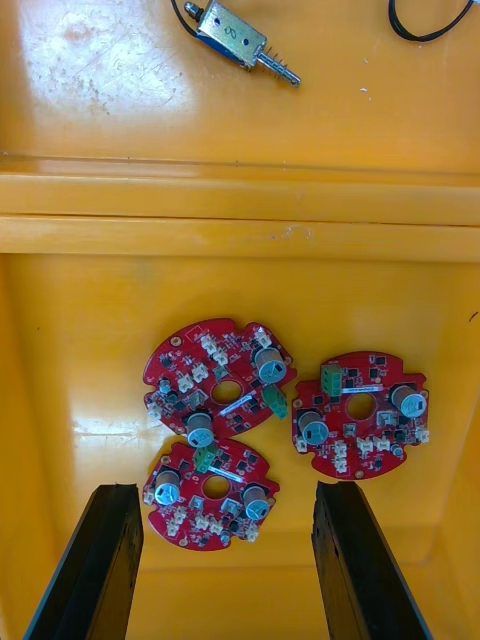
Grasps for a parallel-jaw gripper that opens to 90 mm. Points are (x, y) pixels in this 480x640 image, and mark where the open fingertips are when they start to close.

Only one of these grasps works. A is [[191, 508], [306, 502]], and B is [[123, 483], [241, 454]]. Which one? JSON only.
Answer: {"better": "B", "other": "finger_hits_object"}

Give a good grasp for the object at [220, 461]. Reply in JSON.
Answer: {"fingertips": [[278, 449], [295, 329]]}

